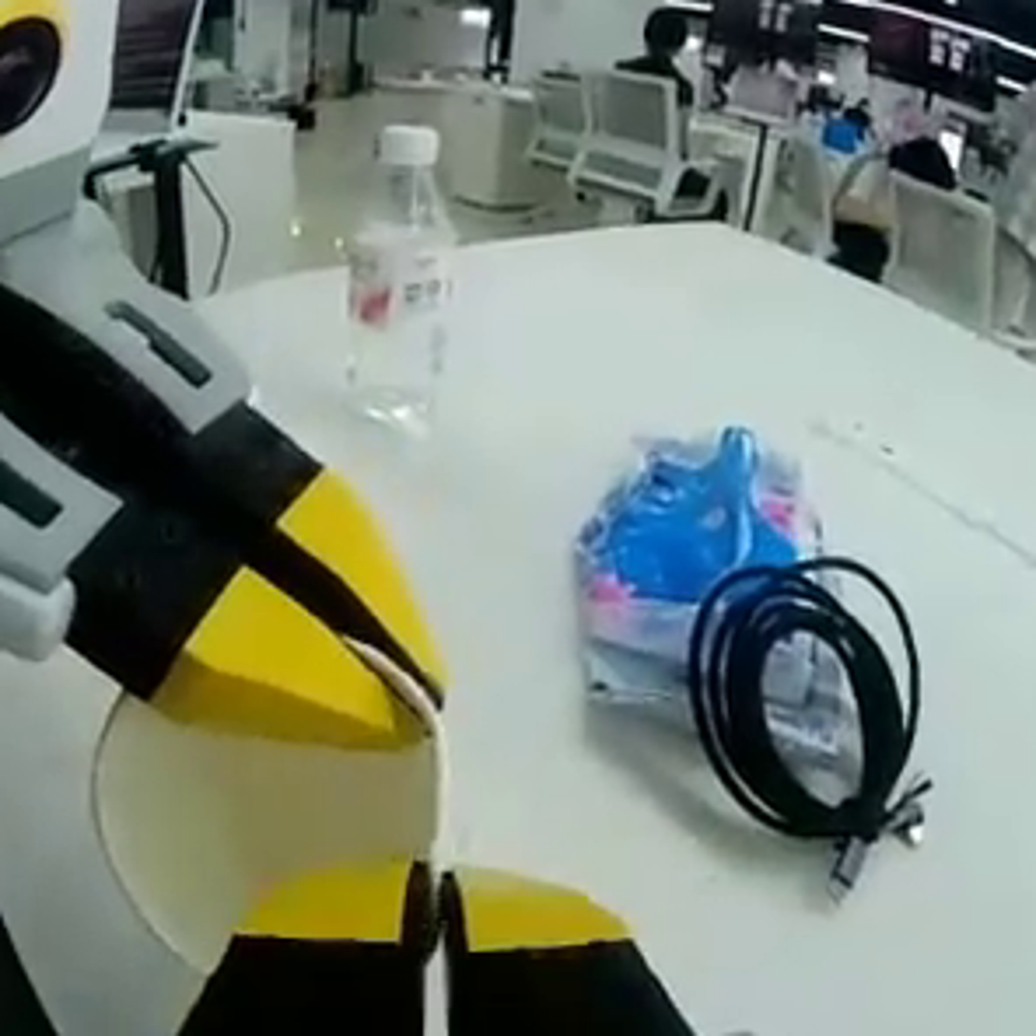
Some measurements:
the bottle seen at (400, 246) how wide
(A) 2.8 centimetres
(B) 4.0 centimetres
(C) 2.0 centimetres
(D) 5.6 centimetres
D
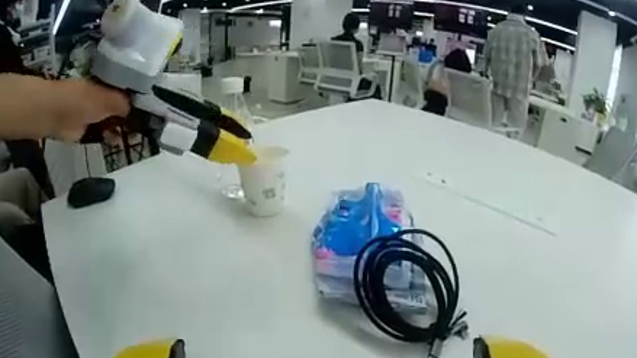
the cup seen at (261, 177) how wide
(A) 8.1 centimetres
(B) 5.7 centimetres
B
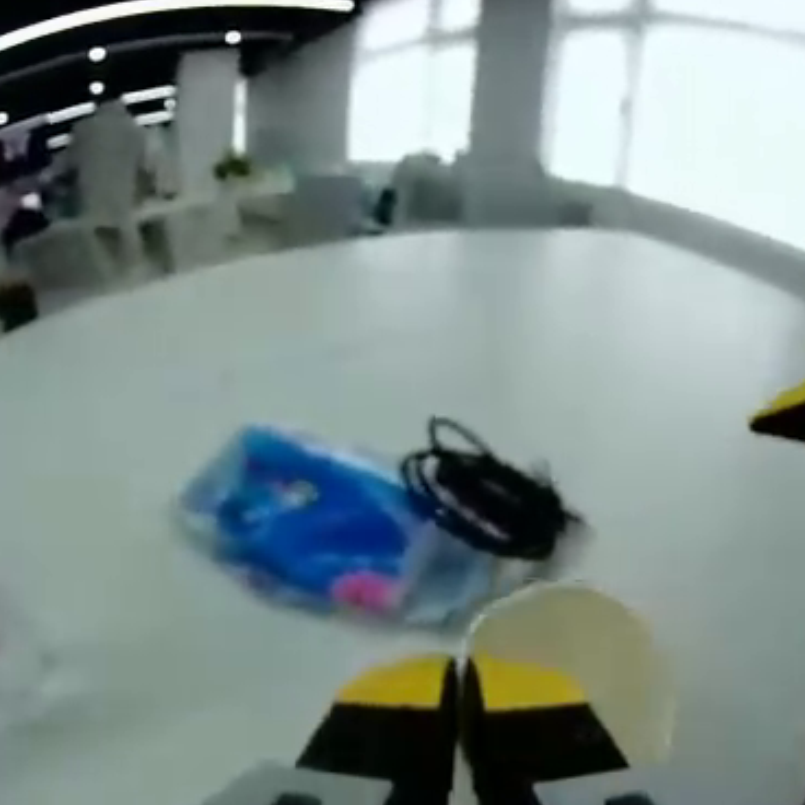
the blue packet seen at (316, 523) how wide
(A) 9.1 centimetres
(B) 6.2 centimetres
A
